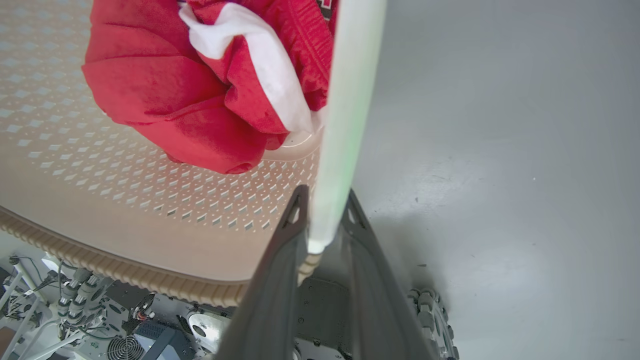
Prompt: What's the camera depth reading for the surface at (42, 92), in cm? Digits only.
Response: 20.4

